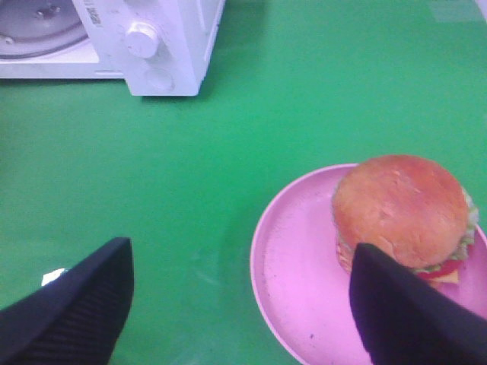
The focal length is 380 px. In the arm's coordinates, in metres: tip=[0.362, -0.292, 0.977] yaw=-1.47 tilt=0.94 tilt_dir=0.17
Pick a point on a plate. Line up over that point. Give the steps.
Plate: at (300, 281)
Spot straight below the gripper: (265, 358)
Error right in the picture ~ 0.034 m
Error up in the picture ~ 0.061 m
Picture right, in the arm's axes = (cos(yaw), sin(yaw)) = (cos(-1.47), sin(-1.47)) = (0.101, -0.995)
Picture up, in the arm's axes = (-sin(yaw), cos(yaw)) = (0.995, 0.101)
Move = error right * picture right + error up * picture up = 0.034 * (0.101, -0.995) + 0.061 * (0.995, 0.101) = (0.064, -0.028) m
New position = tip + move = (0.362, -0.292) + (0.064, -0.028) = (0.426, -0.320) m
Distance to move = sqrt(0.064**2 + (-0.028)**2) = 0.070 m
Lined up to begin with (within 0.02 m)? 0.070 >= 0.02, so no
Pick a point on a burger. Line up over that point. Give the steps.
Burger: at (398, 203)
Spot straight below the gripper: (265, 358)
Error right in the picture ~ 0.101 m
Error up in the picture ~ 0.087 m
Picture right, in the arm's axes = (cos(yaw), sin(yaw)) = (cos(-1.47), sin(-1.47)) = (0.101, -0.995)
Picture up, in the arm's axes = (-sin(yaw), cos(yaw)) = (0.995, 0.101)
Move = error right * picture right + error up * picture up = 0.101 * (0.101, -0.995) + 0.087 * (0.995, 0.101) = (0.097, -0.092) m
New position = tip + move = (0.362, -0.292) + (0.097, -0.092) = (0.459, -0.384) m
Distance to move = sqrt(0.097**2 + (-0.092)**2) = 0.134 m
Lined up to begin with (within 0.02 m)? 0.134 >= 0.02, so no
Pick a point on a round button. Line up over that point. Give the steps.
Round button: at (142, 39)
Spot straight below the gripper: (265, 358)
Error right in the picture ~ -0.122 m
Error up in the picture ~ 0.313 m
Picture right, in the arm's axes = (cos(yaw), sin(yaw)) = (cos(-1.47), sin(-1.47)) = (0.101, -0.995)
Picture up, in the arm's axes = (-sin(yaw), cos(yaw)) = (0.995, 0.101)
Move = error right * picture right + error up * picture up = -0.122 * (0.101, -0.995) + 0.313 * (0.995, 0.101) = (0.299, 0.153) m
New position = tip + move = (0.362, -0.292) + (0.299, 0.153) = (0.661, -0.139) m
Distance to move = sqrt(0.299**2 + 0.153**2) = 0.336 m
Lined up to begin with (within 0.02 m)? 0.336 >= 0.02, so no
